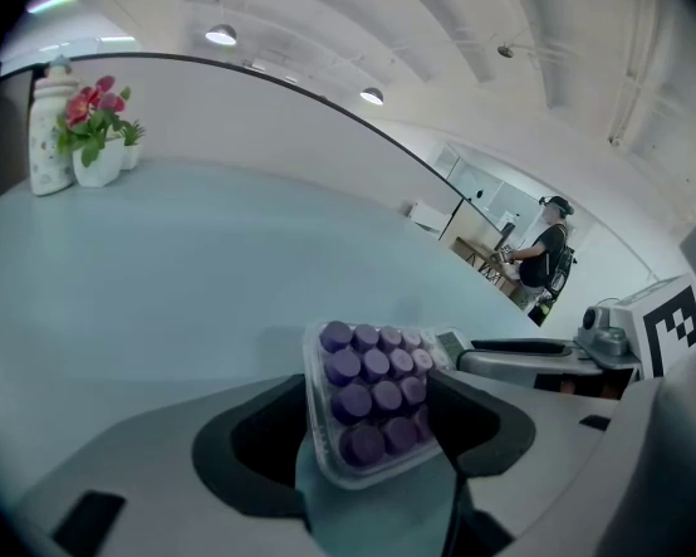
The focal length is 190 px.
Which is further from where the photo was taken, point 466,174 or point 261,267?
point 466,174

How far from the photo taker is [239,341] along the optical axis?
125 millimetres

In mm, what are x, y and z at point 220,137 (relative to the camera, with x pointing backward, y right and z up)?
(-361, -318, 342)

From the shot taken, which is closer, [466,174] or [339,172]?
[339,172]

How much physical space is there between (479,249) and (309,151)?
1538 millimetres

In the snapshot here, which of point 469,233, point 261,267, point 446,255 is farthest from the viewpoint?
point 469,233

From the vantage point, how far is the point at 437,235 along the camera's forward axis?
1.060 metres

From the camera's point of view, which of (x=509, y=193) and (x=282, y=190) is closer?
(x=282, y=190)

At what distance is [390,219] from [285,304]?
52.7 cm

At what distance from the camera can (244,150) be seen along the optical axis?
41.0 cm

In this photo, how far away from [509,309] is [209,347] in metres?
0.629

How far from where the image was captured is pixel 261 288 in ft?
0.564

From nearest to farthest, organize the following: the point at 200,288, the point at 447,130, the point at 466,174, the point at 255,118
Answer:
the point at 200,288 → the point at 255,118 → the point at 447,130 → the point at 466,174

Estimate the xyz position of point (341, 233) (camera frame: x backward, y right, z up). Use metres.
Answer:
(-0.343, -0.013, 0.083)

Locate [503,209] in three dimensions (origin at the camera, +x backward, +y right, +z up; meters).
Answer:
(-3.677, 3.806, 1.754)

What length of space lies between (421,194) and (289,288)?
0.865 metres

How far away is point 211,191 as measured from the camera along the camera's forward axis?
10.80 inches

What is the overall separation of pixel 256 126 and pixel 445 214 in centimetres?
102.0

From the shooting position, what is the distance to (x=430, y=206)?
3.021ft

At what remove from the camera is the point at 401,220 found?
26.61 inches

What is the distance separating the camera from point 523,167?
209.1 centimetres

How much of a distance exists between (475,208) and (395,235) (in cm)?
120.2

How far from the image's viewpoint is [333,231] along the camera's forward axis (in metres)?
0.335
